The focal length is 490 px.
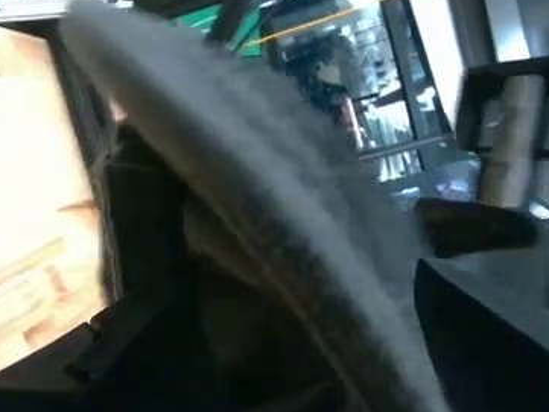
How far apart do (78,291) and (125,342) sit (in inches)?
18.19

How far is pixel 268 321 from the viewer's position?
0.107 metres

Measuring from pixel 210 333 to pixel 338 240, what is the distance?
36mm

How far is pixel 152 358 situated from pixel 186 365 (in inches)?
1.03

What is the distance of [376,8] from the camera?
3120 millimetres

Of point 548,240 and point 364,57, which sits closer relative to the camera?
point 548,240

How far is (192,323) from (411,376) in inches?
1.72

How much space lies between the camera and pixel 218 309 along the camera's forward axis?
0.109 meters

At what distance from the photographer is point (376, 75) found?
317.5 centimetres

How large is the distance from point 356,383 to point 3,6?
0.505 metres

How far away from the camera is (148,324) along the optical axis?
7.2cm

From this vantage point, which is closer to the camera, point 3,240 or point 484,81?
point 484,81

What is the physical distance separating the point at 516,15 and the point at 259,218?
9.865 ft

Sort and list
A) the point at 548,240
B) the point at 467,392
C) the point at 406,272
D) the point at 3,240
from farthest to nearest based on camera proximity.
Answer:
1. the point at 3,240
2. the point at 548,240
3. the point at 406,272
4. the point at 467,392

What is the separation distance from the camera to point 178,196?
102 mm

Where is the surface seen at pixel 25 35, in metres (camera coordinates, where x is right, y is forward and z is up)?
(-0.260, 0.503, 0.178)

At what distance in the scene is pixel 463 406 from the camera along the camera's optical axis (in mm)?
88

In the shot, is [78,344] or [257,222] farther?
[257,222]

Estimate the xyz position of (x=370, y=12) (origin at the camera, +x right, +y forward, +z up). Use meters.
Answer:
(0.617, 3.138, 1.244)

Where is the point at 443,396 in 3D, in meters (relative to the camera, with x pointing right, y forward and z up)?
(0.032, 0.096, -0.037)

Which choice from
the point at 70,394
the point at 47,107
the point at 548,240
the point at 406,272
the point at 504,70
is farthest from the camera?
the point at 47,107

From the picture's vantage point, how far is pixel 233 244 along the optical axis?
9.7 centimetres

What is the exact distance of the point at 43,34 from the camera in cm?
53.6
